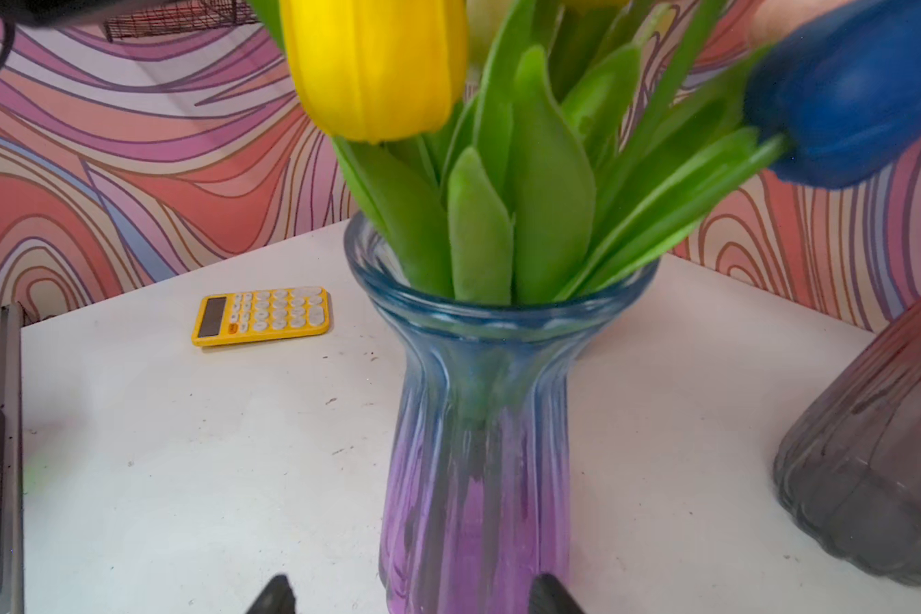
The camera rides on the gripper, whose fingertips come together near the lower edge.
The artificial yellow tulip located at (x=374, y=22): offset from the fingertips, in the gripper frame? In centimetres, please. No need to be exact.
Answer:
Left 1 cm, up 10 cm and forward 3 cm.
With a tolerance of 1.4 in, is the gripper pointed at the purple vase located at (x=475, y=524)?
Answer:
No.
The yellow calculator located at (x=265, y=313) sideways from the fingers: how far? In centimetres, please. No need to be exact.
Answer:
Left 16 cm.
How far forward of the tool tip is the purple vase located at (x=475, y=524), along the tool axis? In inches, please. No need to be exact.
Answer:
3 in.
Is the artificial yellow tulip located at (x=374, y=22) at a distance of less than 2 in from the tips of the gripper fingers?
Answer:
No.
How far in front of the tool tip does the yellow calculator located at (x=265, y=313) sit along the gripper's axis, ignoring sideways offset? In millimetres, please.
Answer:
398 mm.
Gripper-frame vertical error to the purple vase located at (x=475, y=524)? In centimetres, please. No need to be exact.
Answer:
Down 6 cm.
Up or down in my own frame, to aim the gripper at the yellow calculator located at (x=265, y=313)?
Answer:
Down.
